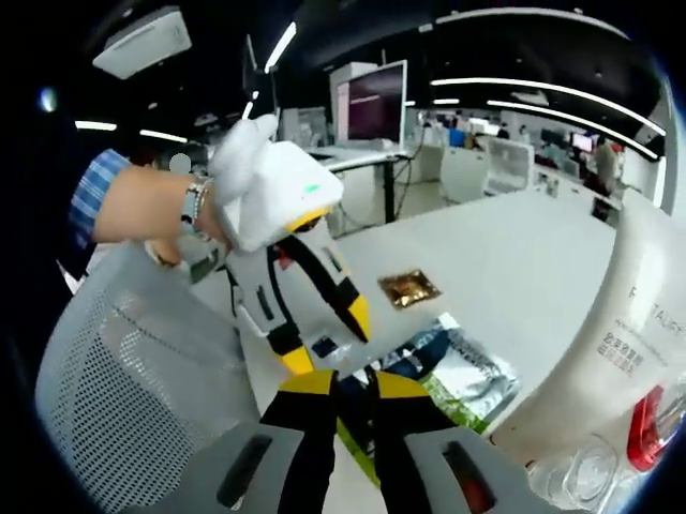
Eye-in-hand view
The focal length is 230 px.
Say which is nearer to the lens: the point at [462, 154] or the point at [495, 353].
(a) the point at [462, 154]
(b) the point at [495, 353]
b
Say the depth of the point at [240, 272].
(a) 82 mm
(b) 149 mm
b
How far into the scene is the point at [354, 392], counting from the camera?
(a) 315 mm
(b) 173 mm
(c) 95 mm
b
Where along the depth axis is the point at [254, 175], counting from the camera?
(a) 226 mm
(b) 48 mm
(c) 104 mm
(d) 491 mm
c
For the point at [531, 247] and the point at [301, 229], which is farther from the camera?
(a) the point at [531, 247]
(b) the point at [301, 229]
a
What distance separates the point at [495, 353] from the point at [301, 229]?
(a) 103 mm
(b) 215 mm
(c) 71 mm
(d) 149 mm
b
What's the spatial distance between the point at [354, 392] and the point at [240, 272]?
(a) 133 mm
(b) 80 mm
a
